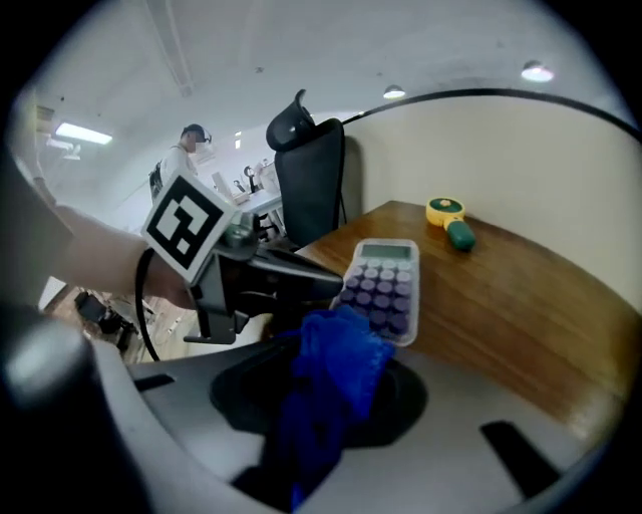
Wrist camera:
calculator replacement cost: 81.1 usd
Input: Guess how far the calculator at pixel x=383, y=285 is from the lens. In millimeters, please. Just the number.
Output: 167
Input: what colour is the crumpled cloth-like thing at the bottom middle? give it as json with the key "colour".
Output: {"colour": "blue"}
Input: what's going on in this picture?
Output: a fisheye view of an office-like room shows a hand-held gripper with a square black and white marker by a wooden desk, with a calculator and a yellow and green object on it, and a person in the background.
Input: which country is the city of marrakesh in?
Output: morocco
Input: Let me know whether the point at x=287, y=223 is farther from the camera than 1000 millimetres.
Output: No.
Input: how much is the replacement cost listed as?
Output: the replacement cost is listed as 81.1 usd.
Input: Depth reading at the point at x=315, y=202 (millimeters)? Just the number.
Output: 557
